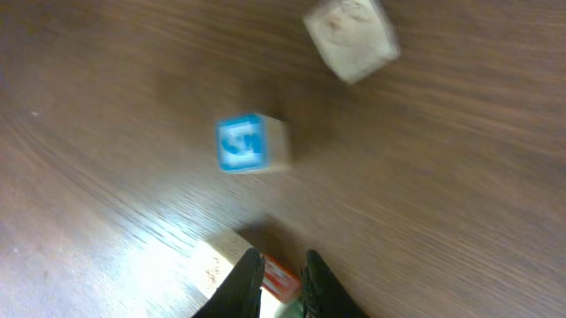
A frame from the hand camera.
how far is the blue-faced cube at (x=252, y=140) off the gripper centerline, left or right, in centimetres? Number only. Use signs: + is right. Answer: -1.6
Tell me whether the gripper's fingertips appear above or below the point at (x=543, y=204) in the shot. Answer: Below
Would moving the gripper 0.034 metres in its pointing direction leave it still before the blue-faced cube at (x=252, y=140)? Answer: Yep
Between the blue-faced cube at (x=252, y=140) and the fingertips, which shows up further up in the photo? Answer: The blue-faced cube at (x=252, y=140)
